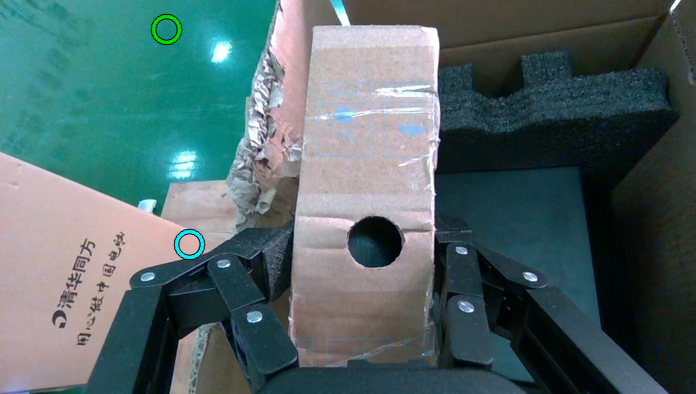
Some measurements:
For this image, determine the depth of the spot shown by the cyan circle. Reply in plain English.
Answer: It's roughly 111.4 cm from the lens.
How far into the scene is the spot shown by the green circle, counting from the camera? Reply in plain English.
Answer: The spot shown by the green circle sits about 169.0 cm away.
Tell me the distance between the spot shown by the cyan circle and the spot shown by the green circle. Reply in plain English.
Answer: The distance is about 117.3 cm.
